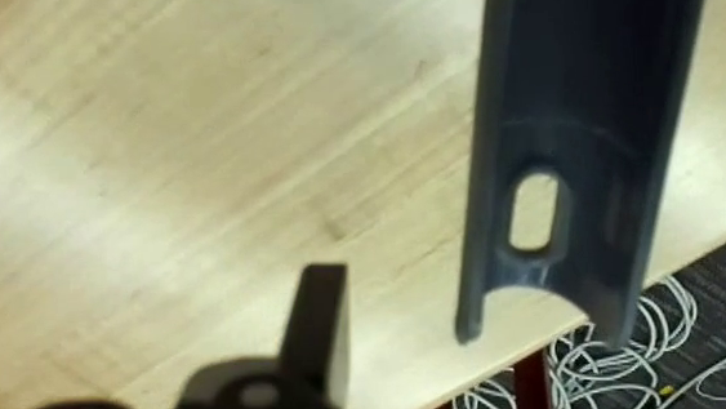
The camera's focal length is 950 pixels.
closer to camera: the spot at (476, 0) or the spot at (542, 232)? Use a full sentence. Depth-wise, of the spot at (476, 0) and the spot at (542, 232), the nearer is the spot at (476, 0).
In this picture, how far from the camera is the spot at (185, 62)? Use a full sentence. The range from the camera to the spot at (185, 62) is 23.4 cm.
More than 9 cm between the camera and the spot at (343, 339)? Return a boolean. True
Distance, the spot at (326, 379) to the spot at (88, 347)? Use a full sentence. The spot at (326, 379) and the spot at (88, 347) sit about 18.9 cm from each other.
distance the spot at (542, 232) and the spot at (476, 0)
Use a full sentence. The estimated distance from the spot at (476, 0) to the spot at (542, 232) is 7.1 cm.
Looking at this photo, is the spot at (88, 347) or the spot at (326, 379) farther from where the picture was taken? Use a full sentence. Of the spot at (88, 347) and the spot at (326, 379), the camera is farther from the spot at (88, 347).
